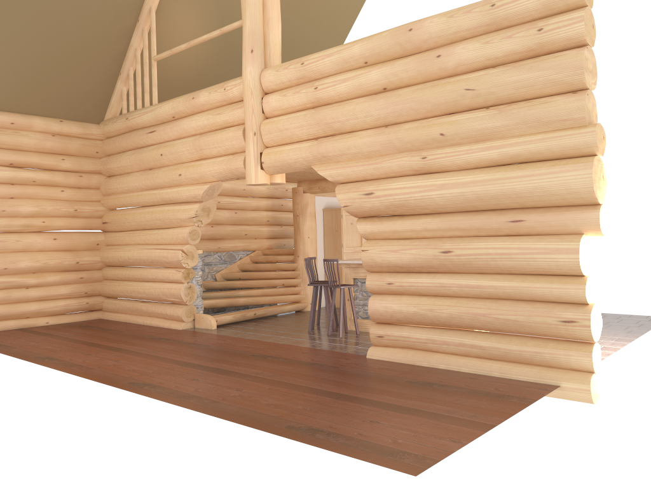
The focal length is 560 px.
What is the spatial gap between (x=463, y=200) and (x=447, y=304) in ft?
4.30

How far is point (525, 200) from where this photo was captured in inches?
252

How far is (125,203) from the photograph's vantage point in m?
12.2

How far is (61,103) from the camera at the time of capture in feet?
39.2

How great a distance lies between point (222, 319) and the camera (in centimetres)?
1100

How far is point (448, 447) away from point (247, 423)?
182 centimetres

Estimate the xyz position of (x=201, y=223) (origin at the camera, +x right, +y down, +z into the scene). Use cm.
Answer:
(-239, -41, 1085)

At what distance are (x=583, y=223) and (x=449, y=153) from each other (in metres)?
1.82

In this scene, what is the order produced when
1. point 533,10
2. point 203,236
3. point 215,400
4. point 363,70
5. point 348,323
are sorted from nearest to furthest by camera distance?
point 215,400
point 533,10
point 363,70
point 348,323
point 203,236

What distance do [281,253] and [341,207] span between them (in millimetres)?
2006

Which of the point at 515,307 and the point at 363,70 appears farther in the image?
the point at 363,70

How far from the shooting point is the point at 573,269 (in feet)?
19.9

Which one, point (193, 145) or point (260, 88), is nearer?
point (260, 88)

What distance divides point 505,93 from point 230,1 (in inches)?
333

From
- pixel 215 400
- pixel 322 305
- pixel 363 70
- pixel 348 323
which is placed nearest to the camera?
pixel 215 400

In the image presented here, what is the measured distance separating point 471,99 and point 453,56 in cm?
62

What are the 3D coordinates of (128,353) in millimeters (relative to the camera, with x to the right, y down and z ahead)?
(-2978, 1650, 8534)

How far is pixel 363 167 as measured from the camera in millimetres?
7901

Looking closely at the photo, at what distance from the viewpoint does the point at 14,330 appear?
1131 centimetres

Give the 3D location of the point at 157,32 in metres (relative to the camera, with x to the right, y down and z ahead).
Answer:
(-3.65, -4.60, 12.23)

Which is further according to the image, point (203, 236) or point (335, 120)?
point (203, 236)

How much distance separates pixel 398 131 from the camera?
749cm

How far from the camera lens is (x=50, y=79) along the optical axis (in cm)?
1148
